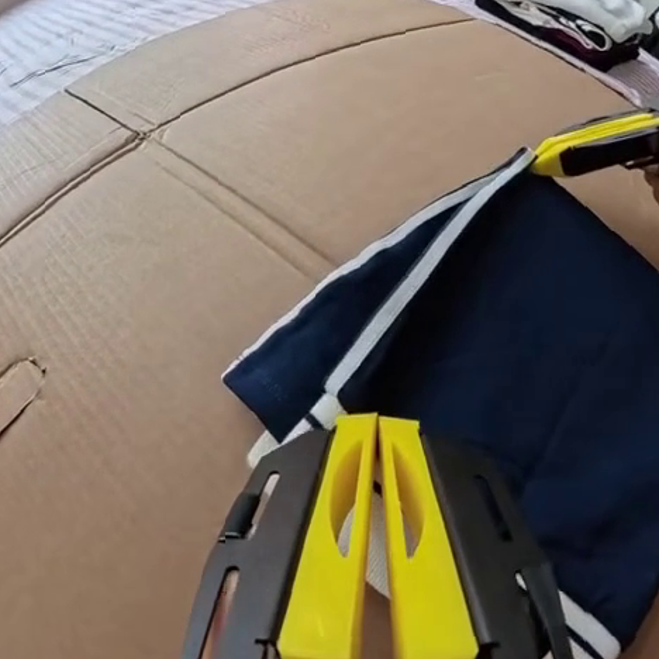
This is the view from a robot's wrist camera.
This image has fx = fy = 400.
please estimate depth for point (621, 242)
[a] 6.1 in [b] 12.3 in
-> b
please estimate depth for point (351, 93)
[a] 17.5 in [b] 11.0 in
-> a
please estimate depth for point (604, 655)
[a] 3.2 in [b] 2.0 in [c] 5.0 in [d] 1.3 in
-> c
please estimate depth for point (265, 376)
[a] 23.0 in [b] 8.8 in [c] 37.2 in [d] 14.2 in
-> b
